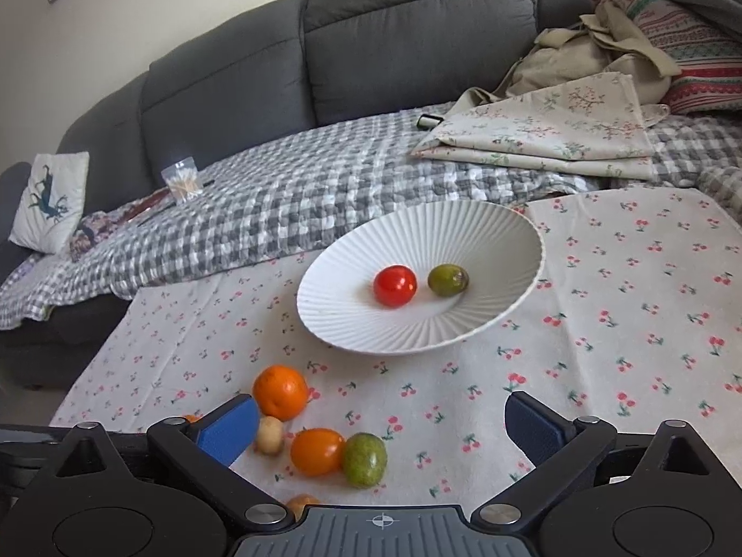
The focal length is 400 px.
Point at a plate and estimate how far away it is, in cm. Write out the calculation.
Location: (512, 241)
Endpoints: (298, 315), (541, 242)
Size in the image = √((541 - 298)² + (315 - 242)²) = 254 px
Actual size ≈ 20.9 cm
Distance = focal length × actual size / size in the image = 400 × 20.9 / 254 = 32.9 cm
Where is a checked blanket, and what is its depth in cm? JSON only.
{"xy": [276, 198], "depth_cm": 53.0}
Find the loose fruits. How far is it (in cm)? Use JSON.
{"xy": [317, 452], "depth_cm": 23.9}
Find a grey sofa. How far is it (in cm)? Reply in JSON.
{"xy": [410, 37], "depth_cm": 77.0}
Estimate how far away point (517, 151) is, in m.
0.44
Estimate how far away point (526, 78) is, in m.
0.60
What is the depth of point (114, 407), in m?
0.36
